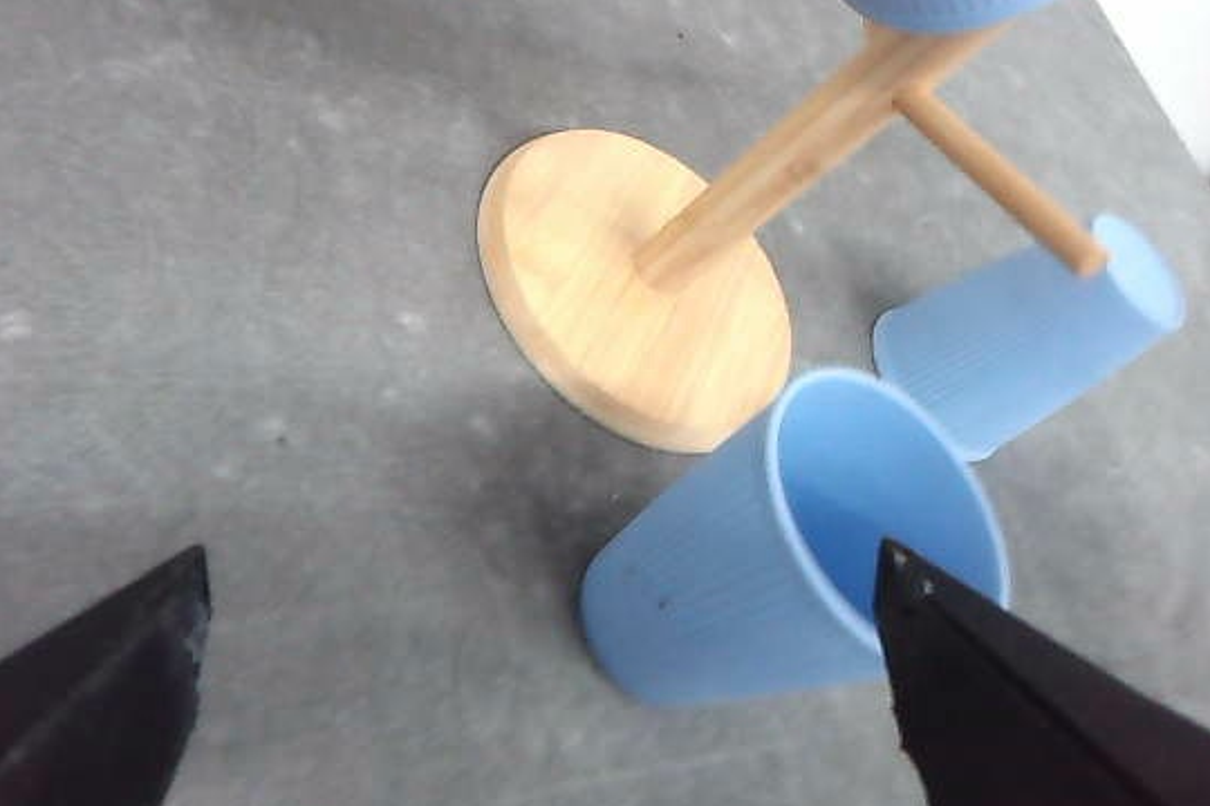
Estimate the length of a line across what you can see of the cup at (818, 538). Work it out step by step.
Physical size ≈ 12.6 cm
Opposite edges: (602, 664), (957, 459)
Size in the image = √((957 − 602)² + (664 − 459)²) = 410 px
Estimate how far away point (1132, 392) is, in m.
0.623
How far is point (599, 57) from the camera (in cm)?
50.3
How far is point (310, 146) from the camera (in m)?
0.376
